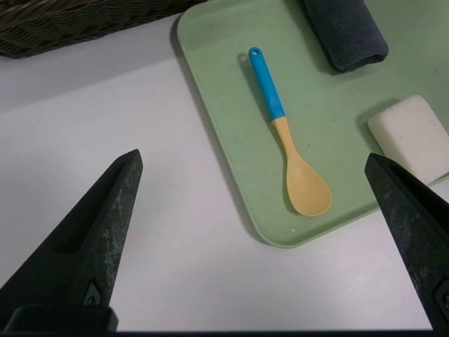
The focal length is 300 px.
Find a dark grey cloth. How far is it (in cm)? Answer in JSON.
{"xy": [347, 32], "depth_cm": 29.5}
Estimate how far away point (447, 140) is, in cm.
30.0
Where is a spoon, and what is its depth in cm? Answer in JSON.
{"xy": [310, 195], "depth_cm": 29.6}
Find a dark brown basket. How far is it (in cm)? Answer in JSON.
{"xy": [75, 19], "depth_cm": 25.8}
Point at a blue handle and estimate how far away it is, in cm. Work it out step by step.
Position in the image: (256, 55)
Opposite edges: (253, 47), (278, 117)
Size in the image = √((278 - 253)² + (117 - 47)²) = 74 px
Physical size ≈ 7.8 cm
Depth = focal length · physical size / size in the image = 300 · 7.8 / 74 = 31.6 cm
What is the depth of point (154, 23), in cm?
32.2
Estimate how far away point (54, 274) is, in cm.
6.8
